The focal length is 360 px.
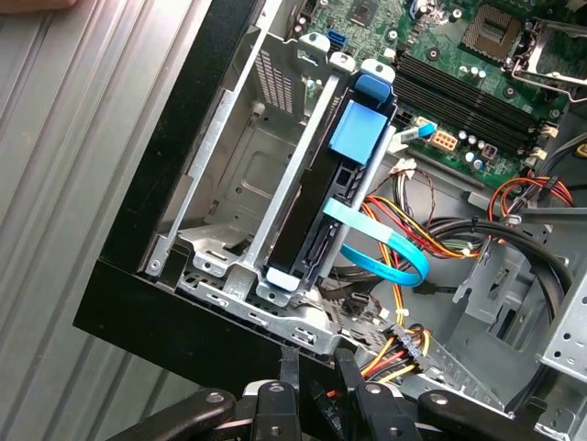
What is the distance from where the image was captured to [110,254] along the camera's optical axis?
16.7 centimetres

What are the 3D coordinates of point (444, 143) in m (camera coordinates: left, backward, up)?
(-0.129, -0.308, 0.070)

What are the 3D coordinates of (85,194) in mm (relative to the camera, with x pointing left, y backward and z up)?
(198, -342, 30)

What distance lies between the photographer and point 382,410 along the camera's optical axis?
0.10 meters

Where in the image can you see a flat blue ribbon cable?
(406, 249)

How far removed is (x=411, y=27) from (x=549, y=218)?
0.642 feet

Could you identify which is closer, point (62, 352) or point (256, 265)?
point (256, 265)

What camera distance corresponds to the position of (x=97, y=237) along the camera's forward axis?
13.55 inches

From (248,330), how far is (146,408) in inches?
10.09

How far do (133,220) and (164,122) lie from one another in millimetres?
47

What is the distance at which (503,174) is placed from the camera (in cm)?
31.9

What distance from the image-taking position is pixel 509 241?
265 millimetres

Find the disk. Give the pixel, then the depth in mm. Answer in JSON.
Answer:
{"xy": [316, 207], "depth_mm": 185}

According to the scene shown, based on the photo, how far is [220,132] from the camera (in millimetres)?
171

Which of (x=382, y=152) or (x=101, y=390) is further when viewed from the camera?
(x=101, y=390)

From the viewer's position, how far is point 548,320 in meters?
0.22

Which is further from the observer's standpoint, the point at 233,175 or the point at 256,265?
the point at 233,175

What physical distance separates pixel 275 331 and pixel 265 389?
2.61 inches

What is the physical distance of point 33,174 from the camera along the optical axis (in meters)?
0.34
